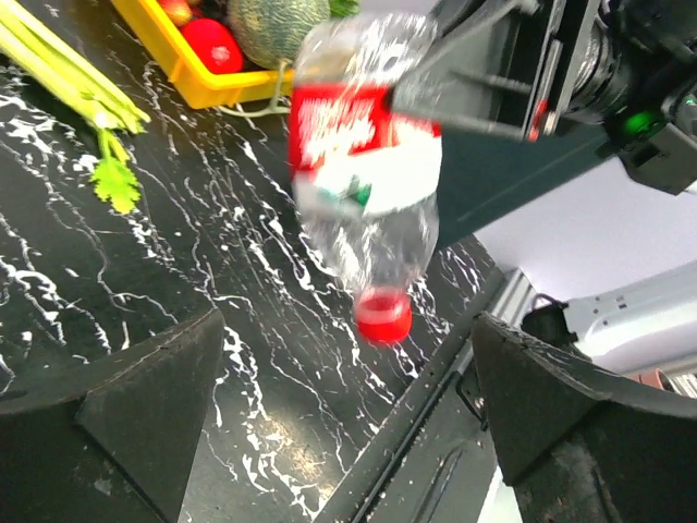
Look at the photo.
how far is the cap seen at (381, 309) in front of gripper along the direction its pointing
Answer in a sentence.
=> Moving straight along its axis, the tool tip reaches the level of the cap seen at (381, 309) after 49 mm.
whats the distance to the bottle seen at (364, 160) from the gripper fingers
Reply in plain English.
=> Straight-line range from the fingertips to the bottle seen at (364, 160): 80 mm.
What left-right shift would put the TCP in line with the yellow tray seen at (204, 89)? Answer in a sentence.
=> The sideways correction needed to align the end effector with the yellow tray seen at (204, 89) is 167 mm left.
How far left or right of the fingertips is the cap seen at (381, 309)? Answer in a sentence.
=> The side-to-side move that centers the gripper on the cap seen at (381, 309) is 19 mm right.
